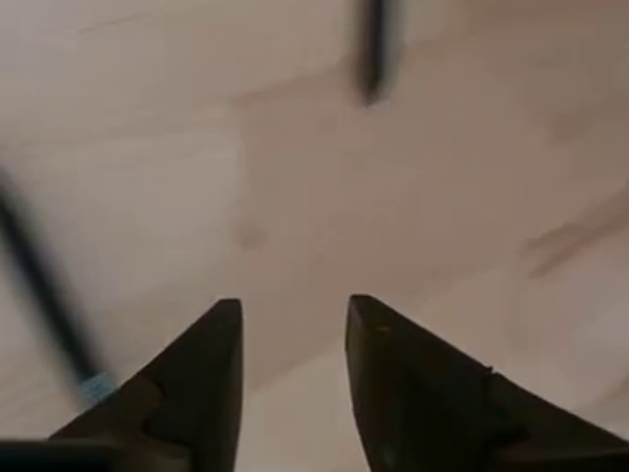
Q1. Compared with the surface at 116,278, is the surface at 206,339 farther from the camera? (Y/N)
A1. N

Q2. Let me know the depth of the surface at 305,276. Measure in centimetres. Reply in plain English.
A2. The z-distance from the camera to the surface at 305,276 is 21.0 cm.

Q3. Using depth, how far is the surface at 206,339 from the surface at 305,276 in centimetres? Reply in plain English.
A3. The straight-line distance between the surface at 206,339 and the surface at 305,276 is 12.8 cm.

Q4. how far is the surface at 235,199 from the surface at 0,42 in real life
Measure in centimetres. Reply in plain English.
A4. distance from the surface at 0,42 to the surface at 235,199 is roughly 8.3 cm

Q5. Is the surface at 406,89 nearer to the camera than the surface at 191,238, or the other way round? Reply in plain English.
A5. Between the surface at 191,238 and the surface at 406,89, the lens is nearest to the surface at 191,238.

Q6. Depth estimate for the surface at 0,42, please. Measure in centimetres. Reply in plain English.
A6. Measured from the camera, the surface at 0,42 is 14.2 cm away.

